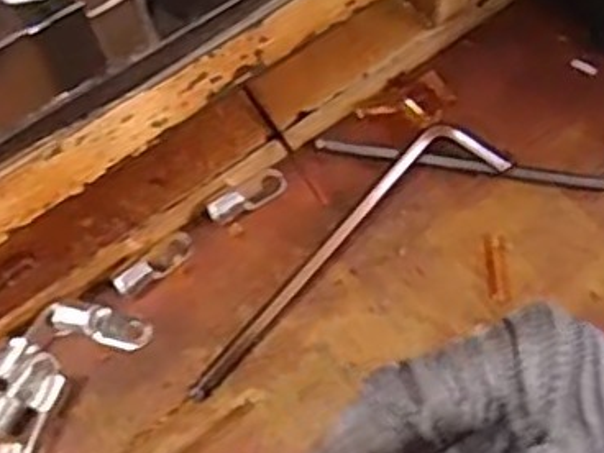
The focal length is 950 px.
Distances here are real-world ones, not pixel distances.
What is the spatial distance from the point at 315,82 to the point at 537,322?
0.163 metres

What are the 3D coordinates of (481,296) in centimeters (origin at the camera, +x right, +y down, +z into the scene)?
(6.6, 2.5, 34.4)

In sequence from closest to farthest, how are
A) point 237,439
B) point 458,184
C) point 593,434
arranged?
1. point 593,434
2. point 237,439
3. point 458,184

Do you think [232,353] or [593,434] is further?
[232,353]

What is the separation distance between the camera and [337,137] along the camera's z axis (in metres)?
0.380

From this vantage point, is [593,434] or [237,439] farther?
[237,439]

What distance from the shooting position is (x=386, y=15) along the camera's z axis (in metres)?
0.382

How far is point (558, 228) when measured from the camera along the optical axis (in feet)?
1.164

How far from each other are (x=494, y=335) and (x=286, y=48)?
0.132 m

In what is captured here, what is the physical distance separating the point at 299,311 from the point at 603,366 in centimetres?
13.8

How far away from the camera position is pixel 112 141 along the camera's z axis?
303 millimetres

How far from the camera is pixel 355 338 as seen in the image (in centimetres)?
34.1

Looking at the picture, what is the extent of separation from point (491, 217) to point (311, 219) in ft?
0.224

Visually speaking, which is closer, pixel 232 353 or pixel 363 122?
pixel 232 353

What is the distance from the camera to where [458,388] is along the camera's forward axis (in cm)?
23.8

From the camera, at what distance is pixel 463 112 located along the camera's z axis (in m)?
0.383

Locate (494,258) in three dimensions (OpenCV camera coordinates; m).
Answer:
(0.071, 0.012, 0.348)

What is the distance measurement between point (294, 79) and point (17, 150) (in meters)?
0.121

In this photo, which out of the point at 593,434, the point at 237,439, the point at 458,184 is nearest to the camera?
the point at 593,434

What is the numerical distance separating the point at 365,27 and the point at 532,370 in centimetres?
18.9

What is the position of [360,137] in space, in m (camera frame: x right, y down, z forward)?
(0.023, -0.035, 0.377)

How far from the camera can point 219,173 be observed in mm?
362

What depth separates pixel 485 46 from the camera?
395mm
